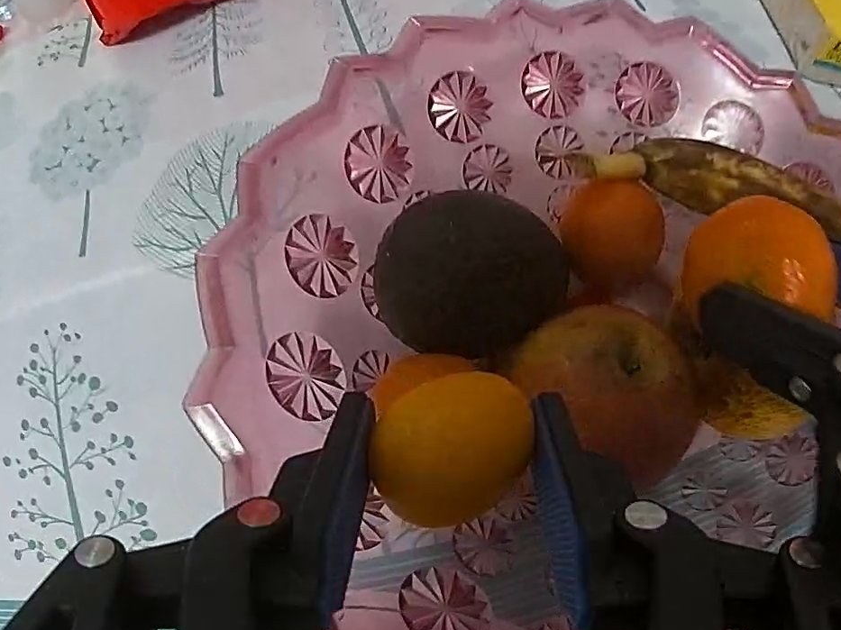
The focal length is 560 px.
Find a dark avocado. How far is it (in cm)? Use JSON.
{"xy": [468, 273], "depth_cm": 16.6}
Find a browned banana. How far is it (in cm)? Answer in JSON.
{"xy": [744, 182], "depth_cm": 19.1}
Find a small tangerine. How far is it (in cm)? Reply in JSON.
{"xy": [612, 226], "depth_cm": 19.8}
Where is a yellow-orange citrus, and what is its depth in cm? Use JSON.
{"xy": [451, 446], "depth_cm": 10.0}
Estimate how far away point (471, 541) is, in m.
0.165
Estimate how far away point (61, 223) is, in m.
0.244
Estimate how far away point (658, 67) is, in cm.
22.3
